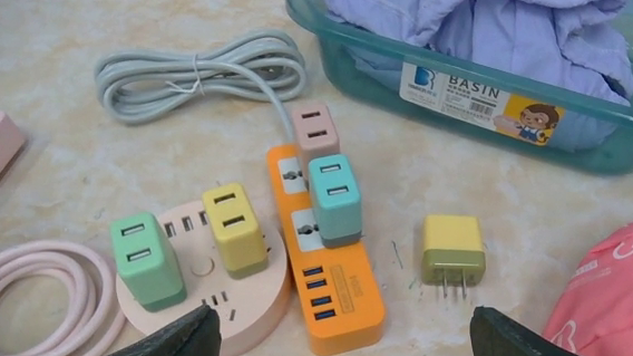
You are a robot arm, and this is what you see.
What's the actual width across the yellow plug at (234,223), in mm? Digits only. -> 26
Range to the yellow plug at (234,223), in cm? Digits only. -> 27.3
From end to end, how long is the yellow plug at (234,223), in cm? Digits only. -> 5.6
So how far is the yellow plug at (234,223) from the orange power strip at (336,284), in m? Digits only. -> 0.073
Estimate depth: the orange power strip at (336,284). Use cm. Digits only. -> 30.2
